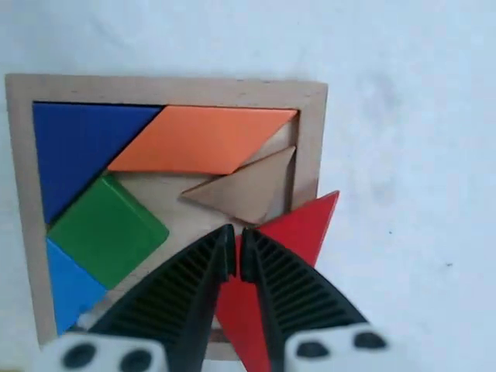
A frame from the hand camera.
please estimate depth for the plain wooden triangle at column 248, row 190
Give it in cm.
15cm
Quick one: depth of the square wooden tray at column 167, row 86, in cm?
14cm
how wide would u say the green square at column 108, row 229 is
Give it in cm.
4cm
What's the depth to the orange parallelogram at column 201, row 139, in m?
0.14m
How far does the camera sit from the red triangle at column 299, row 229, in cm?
15cm
